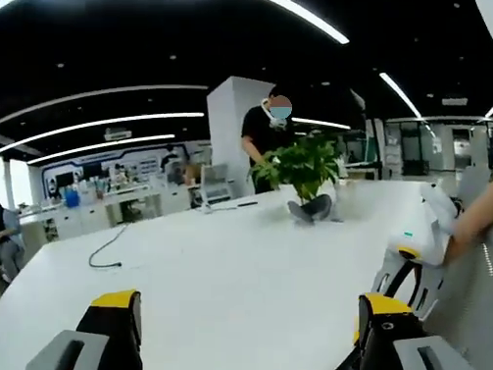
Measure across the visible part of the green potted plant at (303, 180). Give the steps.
Real span ≈ 23.0 cm
Endpoints: (288, 146), (312, 200)
Apparent span = √((312 − 288)² + (200 − 146)²) = 59 px
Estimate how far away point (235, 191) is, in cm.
343.8
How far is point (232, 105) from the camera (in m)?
3.27
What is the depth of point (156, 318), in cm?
28.9
